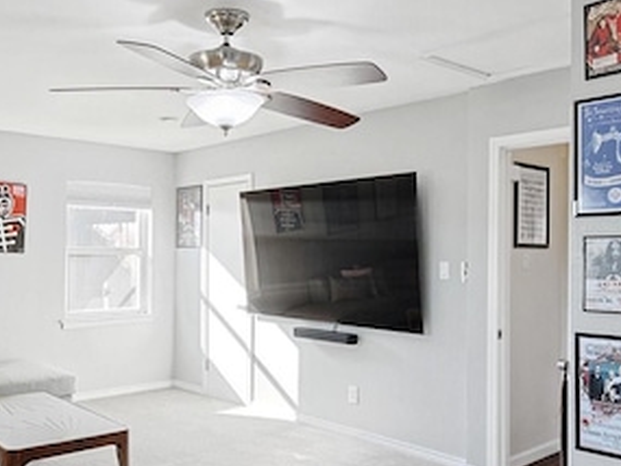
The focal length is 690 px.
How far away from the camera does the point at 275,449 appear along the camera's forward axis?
187 inches

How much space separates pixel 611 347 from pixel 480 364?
5.63ft

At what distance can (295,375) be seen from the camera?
18.3 feet

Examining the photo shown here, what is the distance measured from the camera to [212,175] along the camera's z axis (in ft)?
21.0

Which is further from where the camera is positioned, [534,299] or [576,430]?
[534,299]

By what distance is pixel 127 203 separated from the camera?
6.54m

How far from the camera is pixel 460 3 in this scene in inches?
114

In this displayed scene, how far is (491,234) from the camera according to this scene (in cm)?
424

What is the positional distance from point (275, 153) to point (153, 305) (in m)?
2.08

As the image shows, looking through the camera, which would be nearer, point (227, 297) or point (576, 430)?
point (576, 430)

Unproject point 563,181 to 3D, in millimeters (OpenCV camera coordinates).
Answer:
(1707, -342, 4815)

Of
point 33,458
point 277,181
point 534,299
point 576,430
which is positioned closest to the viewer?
point 576,430

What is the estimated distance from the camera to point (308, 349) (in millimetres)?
5459

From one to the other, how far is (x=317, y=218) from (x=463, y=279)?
1206mm

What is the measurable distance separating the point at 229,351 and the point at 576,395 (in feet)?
12.8

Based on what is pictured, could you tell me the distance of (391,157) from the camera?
490 cm

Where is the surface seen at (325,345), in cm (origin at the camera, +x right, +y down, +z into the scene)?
(11, 87, 531)

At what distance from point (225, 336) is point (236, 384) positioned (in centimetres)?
45

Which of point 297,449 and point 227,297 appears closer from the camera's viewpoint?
point 297,449

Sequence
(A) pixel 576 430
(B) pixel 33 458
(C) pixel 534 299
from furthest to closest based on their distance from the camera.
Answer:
(C) pixel 534 299 → (B) pixel 33 458 → (A) pixel 576 430

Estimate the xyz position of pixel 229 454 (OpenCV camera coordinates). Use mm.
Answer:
(-552, 1501, 4607)

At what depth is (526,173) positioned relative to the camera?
4514 millimetres

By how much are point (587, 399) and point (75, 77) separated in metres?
3.13
